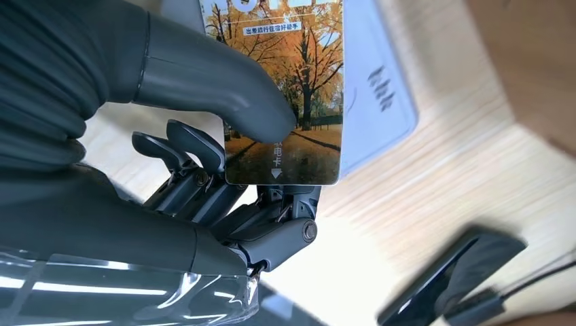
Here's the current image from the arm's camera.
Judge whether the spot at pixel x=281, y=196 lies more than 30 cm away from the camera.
no
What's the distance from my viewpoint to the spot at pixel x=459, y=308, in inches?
I'd estimate 16.6 in.
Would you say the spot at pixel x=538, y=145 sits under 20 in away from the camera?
yes
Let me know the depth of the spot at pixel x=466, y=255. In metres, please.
Close to 0.358 m.
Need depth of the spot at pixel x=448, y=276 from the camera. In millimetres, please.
It's roughly 374 mm from the lens.
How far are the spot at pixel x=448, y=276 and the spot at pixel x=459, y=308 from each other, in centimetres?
Roughly 8.8 cm in a straight line.
